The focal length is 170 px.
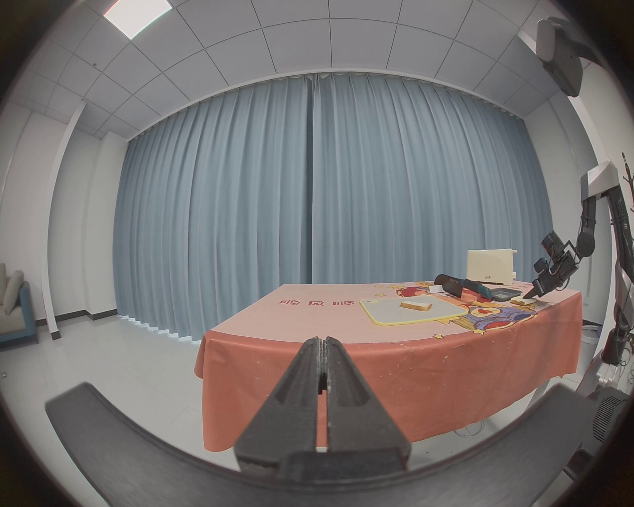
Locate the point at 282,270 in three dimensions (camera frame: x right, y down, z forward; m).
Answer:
(-0.258, 0.136, 1.317)

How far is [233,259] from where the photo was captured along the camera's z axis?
1.354m

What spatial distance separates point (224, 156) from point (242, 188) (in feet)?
1.390

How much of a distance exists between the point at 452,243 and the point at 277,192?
4.935ft

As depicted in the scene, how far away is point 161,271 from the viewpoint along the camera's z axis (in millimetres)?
1407

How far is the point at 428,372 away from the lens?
21.8 cm

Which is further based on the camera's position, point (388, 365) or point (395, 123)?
point (395, 123)

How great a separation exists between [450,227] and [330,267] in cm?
106.7

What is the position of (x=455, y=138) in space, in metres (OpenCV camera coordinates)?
(1.334, -1.102, 1.162)

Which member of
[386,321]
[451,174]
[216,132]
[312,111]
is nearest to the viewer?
[386,321]

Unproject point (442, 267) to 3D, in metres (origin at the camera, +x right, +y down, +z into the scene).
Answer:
(1.038, 0.123, 1.214)

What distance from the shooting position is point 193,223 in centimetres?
141.1

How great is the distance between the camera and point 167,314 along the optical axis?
4.505 ft

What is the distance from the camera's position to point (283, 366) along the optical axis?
0.243 meters

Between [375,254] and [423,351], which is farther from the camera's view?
[375,254]

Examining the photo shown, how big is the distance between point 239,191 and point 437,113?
2.062 m

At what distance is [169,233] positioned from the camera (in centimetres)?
142.2

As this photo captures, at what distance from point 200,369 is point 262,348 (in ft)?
0.562

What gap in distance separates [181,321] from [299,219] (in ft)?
5.065

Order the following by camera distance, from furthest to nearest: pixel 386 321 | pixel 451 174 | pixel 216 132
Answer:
pixel 216 132 > pixel 451 174 > pixel 386 321

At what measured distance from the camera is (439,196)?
47.65 inches

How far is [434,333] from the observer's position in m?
0.261

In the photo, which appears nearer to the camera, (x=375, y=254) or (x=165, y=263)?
(x=375, y=254)
